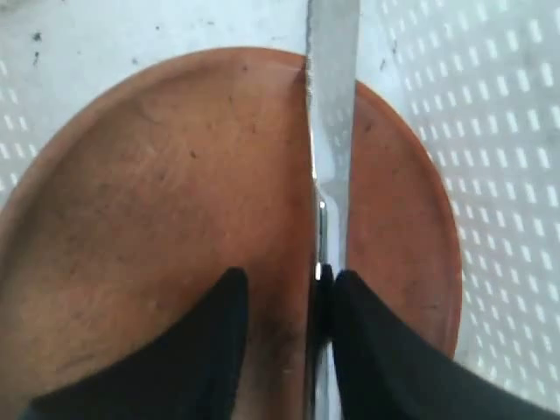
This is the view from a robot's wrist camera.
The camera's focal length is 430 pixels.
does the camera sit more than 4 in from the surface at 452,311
Yes.
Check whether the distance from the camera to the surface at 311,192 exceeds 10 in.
No.
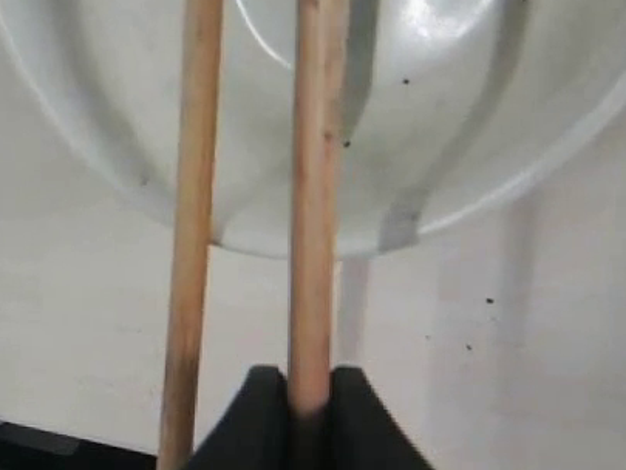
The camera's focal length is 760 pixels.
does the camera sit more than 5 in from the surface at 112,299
Yes.
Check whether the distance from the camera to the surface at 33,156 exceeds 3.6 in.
Yes.
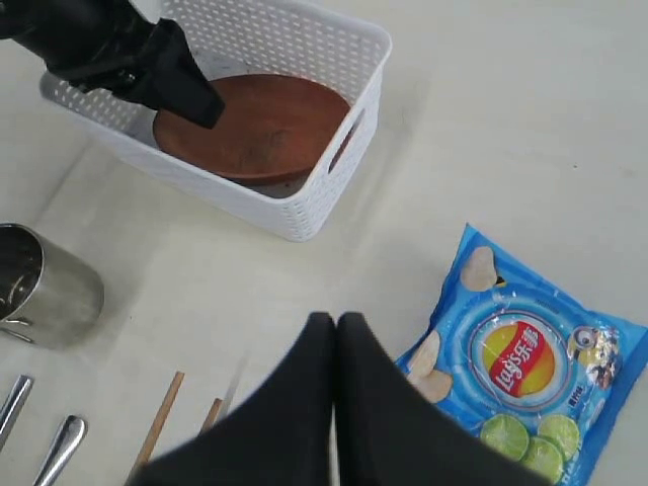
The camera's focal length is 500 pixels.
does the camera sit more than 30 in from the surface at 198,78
No.
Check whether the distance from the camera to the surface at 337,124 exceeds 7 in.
Yes.
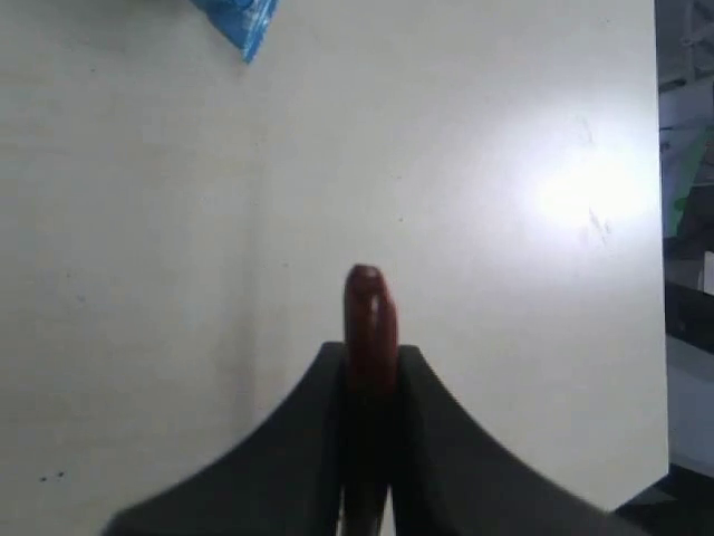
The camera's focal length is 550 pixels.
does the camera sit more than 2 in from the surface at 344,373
Yes.
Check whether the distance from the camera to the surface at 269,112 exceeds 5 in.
Yes.
